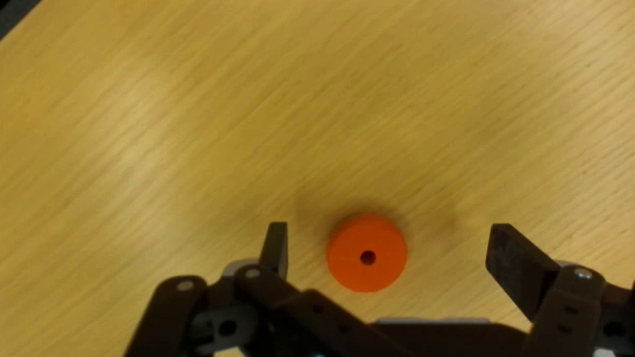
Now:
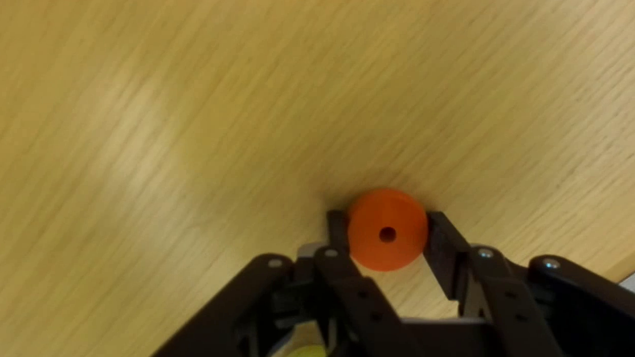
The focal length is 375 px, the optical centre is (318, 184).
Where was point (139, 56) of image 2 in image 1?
[199, 59]
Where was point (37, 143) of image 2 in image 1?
[84, 120]
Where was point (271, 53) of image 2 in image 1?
[319, 79]
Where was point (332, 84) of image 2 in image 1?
[368, 117]
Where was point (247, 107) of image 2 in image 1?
[287, 123]
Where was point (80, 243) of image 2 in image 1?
[99, 221]
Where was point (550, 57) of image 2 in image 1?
[566, 129]
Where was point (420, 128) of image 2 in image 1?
[440, 171]
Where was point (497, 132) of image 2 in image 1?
[509, 187]
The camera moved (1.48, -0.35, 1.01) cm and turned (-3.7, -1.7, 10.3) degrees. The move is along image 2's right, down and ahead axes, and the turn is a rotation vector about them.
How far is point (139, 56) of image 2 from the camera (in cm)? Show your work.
In image 1: (199, 59)
Lens distortion: small
With the camera's turn undone = (199, 59) rotated by (3.7, 1.7, -10.3) degrees = (186, 56)
Parallax in x = 186 - 139 = 47 px
Pixels from centre = 186 - 318 = -132 px
Depth = (focal length * move right - pixels from centre * move ahead) / parallax = (375 * 1.48 - (-132) * 1.01) / 47 = (555 - (-133.32)) / 47 = 688.32 / 47 = 14.6 cm
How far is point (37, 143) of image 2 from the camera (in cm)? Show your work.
In image 1: (84, 120)
Lens distortion: small
With the camera's turn undone = (84, 120) rotated by (3.7, 1.7, -10.3) degrees = (87, 138)
Parallax in x = 87 - 37 = 50 px
Pixels from centre = 87 - 318 = -231 px
Depth = (focal length * move right - pixels from centre * move ahead) / parallax = (375 * 1.48 - (-231) * 1.01) / 50 = (555 - (-233.31)) / 50 = 788.31 / 50 = 15.8 cm
